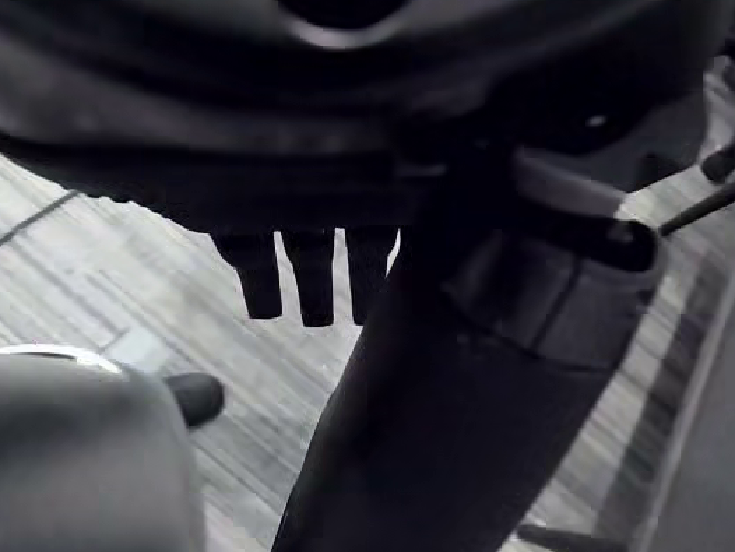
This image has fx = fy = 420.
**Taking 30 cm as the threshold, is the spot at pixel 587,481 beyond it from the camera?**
Yes

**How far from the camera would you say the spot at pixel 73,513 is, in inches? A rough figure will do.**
6 in

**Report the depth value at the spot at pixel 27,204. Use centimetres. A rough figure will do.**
64 cm

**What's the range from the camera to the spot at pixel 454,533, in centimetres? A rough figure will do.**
9 cm

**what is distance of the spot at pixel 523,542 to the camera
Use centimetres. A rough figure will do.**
56 cm

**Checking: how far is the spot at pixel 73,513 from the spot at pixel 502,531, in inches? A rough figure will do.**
6 in

